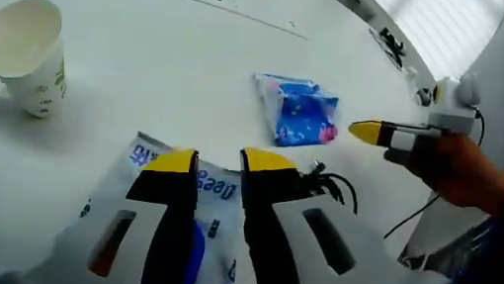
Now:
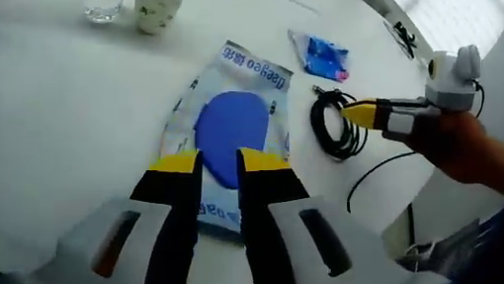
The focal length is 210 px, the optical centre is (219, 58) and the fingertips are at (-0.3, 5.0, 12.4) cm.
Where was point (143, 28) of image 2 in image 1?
[28, 109]
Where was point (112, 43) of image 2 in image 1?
out of view
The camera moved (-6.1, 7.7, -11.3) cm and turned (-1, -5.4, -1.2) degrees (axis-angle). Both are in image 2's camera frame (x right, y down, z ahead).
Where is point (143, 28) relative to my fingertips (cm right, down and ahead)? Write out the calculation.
Match in image 1: (28, 109)
Lens distortion: too large to triangulate
Depth by eye ~ 24.6 cm
Right of the camera ~ -9.4 cm
Down from the camera ~ -3.7 cm
From the fingertips = (right, down, depth) - fingertips = (-9.4, -3.7, 24.6) - (-0.3, 5.0, 12.4) = (-9.1, -8.7, 12.2) cm
Would the fingertips close on that exact spot? no
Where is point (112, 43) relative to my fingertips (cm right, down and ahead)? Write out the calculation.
Match in image 1: out of view, so can't triangulate
Depth by eye ~ 22.3 cm
Right of the camera ~ -12.6 cm
Down from the camera ~ -1.8 cm
From the fingertips = (right, down, depth) - fingertips = (-12.6, -1.8, 22.3) - (-0.3, 5.0, 12.4) = (-12.3, -6.8, 9.9) cm
Would the fingertips close on that exact spot? no
